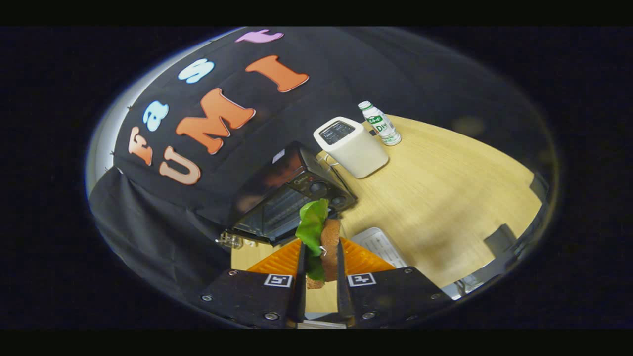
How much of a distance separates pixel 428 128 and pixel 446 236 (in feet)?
1.204

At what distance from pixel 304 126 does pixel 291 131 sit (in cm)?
6.6

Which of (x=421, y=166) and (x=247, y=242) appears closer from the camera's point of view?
(x=421, y=166)

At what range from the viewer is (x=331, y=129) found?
0.446 meters

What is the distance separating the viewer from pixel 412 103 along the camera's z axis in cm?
64.6

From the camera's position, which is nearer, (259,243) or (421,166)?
(421,166)

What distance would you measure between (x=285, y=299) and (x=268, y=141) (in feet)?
2.495

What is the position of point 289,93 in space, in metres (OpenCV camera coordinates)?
(-0.132, -0.443, 0.576)

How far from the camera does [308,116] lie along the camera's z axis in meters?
0.665

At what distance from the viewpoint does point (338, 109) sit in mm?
657

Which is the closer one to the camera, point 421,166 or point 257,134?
point 421,166

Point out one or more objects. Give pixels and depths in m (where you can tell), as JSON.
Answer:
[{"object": "orange ridged tray", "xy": [363, 259], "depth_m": 0.095}, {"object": "black glass-fronted toaster oven", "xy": [289, 196]}, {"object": "small green-labelled bottle", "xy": [380, 123], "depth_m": 0.398}, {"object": "wooden desk", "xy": [445, 198], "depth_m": 0.252}, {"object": "flat white card", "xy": [380, 246], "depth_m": 0.277}, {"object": "white pop-up toaster", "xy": [352, 145], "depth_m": 0.365}]

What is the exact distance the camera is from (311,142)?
0.755 metres

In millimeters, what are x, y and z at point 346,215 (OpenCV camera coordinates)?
(67, 93, 409)

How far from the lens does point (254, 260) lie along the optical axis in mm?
545

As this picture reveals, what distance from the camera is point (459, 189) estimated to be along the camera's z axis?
0.778 ft

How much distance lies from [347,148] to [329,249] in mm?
299

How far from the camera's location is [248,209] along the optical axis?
0.365 m
